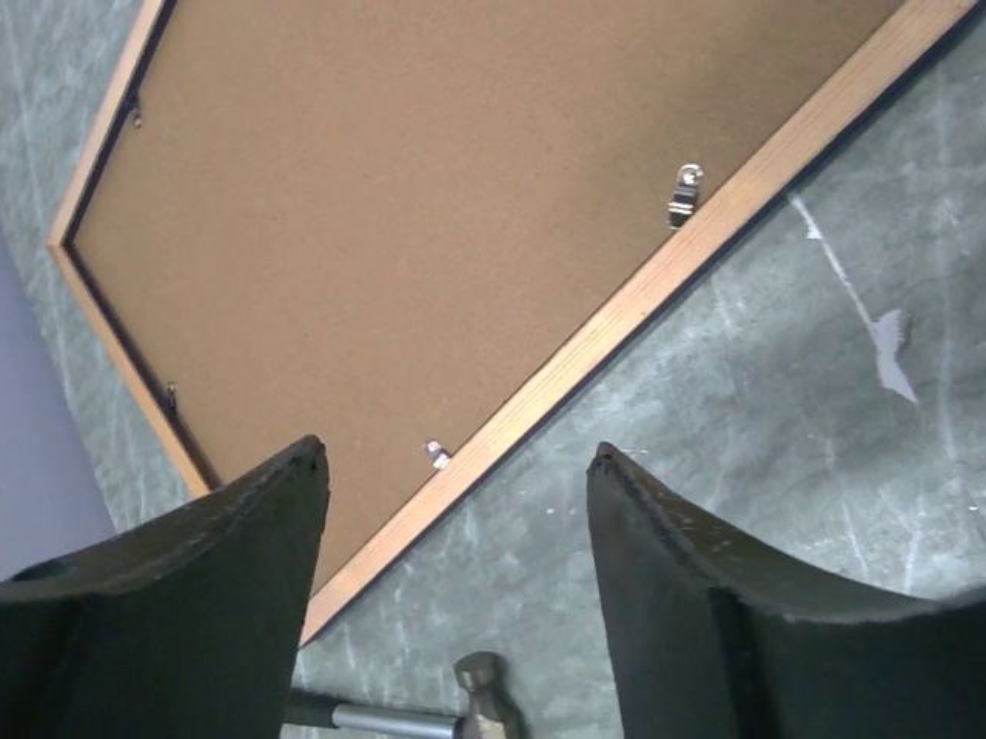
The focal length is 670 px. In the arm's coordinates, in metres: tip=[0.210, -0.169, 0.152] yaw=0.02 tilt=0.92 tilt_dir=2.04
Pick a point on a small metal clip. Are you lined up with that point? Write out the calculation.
Small metal clip: at (689, 176)
Going straight down, the gripper lands at: (644, 390)
Gap right in the image ≈ 0.018 m
Gap up in the image ≈ 0.083 m
Image right, in the arm's axes = (cos(yaw), sin(yaw)) = (cos(0.02), sin(0.02)) = (1.000, 0.020)
Image up, in the arm's axes = (-sin(yaw), cos(yaw)) = (-0.020, 1.000)
Move = gap right · image right + gap up · image up = 0.018 · (1.000, 0.020) + 0.083 · (-0.020, 1.000) = (0.016, 0.083) m
New position = tip + move = (0.210, -0.169) + (0.016, 0.083) = (0.226, -0.086) m
Length of the move = √(0.016² + 0.083²) = 0.085 m
Lined up (within 0.02 m)? 0.085 ≥ 0.02, so no
